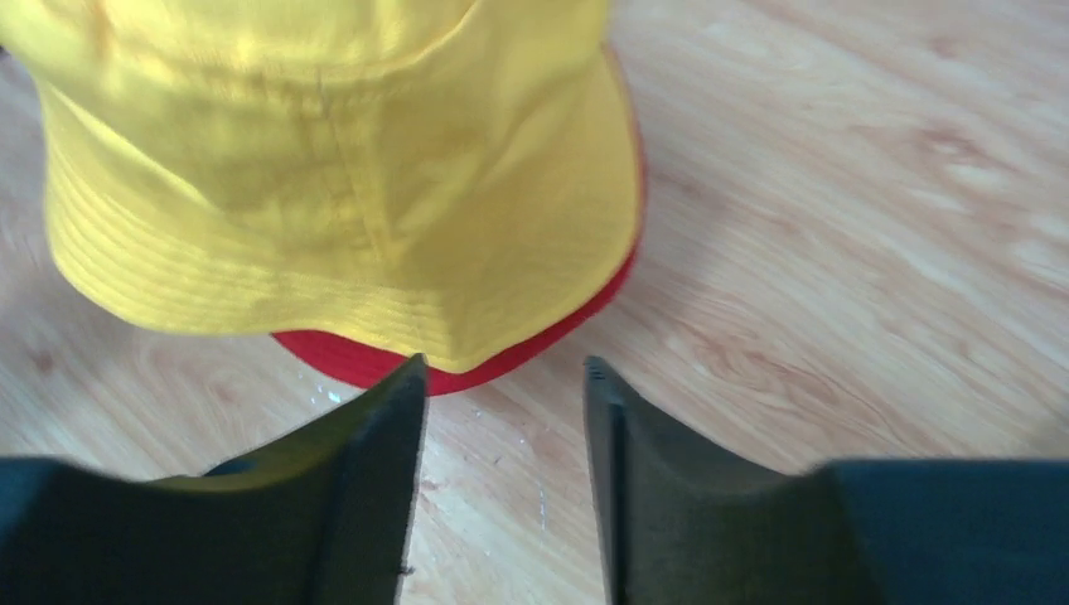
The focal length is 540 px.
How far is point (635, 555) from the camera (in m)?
0.079
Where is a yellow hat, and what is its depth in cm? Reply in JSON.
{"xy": [343, 167], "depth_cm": 11.7}
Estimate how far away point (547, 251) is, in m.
0.184
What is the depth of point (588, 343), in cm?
31.9
